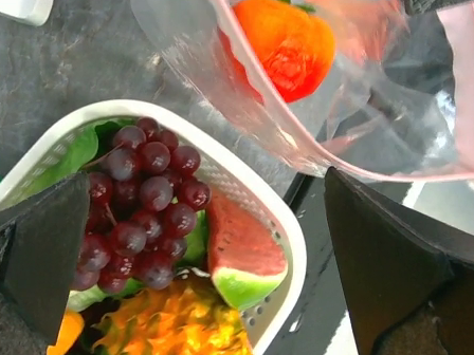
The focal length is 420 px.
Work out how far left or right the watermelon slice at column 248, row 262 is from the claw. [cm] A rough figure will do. right 3
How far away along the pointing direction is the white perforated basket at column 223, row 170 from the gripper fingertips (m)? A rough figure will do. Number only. 0.10
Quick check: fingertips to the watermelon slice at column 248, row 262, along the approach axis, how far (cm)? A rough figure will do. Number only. 3
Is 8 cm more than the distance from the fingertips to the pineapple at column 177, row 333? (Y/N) N.
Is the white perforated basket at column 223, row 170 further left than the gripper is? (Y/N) N.
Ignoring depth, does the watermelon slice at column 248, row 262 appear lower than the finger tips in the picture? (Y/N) Y.
